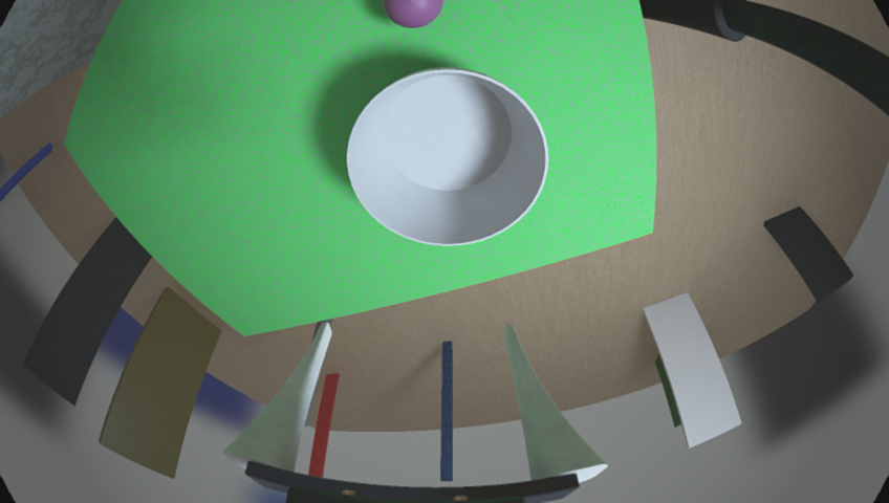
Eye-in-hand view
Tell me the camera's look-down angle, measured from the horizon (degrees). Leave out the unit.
46
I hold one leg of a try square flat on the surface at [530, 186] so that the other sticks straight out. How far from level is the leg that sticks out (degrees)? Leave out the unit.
7
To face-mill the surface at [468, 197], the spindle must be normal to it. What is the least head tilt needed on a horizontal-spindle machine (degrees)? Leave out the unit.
20
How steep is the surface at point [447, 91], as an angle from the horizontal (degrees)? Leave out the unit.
0
